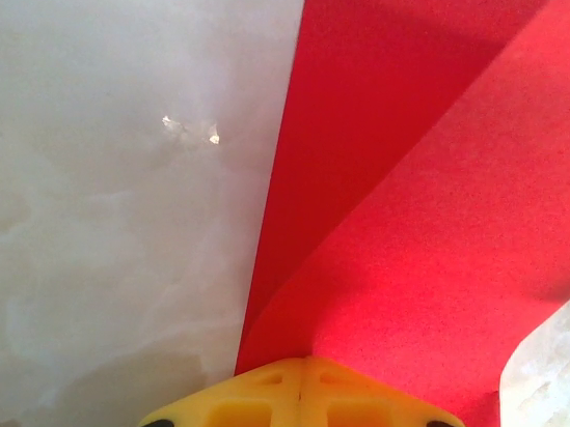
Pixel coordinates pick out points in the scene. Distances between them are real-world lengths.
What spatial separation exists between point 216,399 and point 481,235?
0.248 ft

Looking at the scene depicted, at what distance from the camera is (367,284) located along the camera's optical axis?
3.59 inches

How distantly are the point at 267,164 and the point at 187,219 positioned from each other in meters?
0.02

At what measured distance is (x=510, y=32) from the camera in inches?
3.44

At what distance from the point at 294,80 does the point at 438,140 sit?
37 mm

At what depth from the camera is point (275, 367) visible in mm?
83

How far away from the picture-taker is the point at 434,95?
0.08 meters

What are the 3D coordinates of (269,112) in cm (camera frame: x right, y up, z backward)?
(-0.3, 1.7, -7.1)

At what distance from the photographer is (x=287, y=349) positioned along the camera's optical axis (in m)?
0.09

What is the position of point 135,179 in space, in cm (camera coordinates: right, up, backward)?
(-2.3, 0.5, -6.4)

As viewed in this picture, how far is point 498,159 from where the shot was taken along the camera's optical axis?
3.82 inches

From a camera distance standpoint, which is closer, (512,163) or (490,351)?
(512,163)

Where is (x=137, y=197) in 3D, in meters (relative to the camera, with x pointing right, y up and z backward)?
(-0.023, 0.002, -0.065)

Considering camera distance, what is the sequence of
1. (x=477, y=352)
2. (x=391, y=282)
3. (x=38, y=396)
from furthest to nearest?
1. (x=477, y=352)
2. (x=391, y=282)
3. (x=38, y=396)

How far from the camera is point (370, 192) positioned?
8.4 cm

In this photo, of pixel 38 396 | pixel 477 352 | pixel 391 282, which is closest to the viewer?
pixel 38 396

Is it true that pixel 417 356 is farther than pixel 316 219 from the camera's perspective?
Yes

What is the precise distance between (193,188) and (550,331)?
0.14 metres

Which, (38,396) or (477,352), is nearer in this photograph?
(38,396)

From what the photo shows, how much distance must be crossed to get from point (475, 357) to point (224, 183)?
0.10 metres

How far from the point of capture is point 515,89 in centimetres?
9.3

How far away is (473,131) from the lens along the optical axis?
91 millimetres

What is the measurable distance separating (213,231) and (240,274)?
0.01 metres
